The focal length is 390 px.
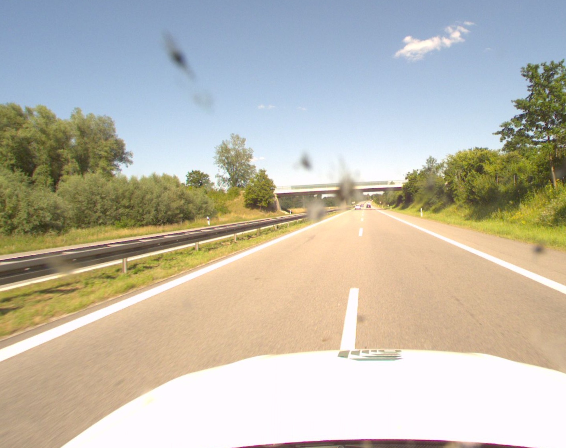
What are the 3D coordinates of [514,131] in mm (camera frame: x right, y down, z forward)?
(15826, -6196, 23717)

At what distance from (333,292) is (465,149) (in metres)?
45.6

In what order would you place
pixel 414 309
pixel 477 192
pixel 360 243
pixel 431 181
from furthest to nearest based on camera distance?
pixel 431 181
pixel 477 192
pixel 360 243
pixel 414 309

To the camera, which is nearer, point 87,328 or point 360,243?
point 87,328

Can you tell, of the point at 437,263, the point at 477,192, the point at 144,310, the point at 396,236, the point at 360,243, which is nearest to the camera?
the point at 144,310

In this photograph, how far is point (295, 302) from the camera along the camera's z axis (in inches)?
247

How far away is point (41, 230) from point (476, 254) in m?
48.6

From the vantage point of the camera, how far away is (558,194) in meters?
20.8

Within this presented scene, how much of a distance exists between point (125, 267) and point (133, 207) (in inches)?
1990

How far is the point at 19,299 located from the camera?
7.74m

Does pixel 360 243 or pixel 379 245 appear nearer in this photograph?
pixel 379 245

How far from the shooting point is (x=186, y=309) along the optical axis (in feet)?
21.2

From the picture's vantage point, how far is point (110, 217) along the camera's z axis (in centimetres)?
5845

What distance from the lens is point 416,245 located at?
13427 mm

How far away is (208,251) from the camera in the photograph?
13.6m

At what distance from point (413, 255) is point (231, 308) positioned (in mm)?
6556

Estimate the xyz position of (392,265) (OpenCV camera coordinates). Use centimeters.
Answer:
(272, 101, 921)

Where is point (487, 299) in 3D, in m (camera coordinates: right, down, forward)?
(3.18, 1.17, 5.60)

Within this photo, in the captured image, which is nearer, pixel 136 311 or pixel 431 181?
pixel 136 311

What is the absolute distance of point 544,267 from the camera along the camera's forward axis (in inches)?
308

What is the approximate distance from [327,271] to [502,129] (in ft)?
69.8

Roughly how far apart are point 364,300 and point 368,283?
1.38m

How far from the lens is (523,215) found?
2280cm
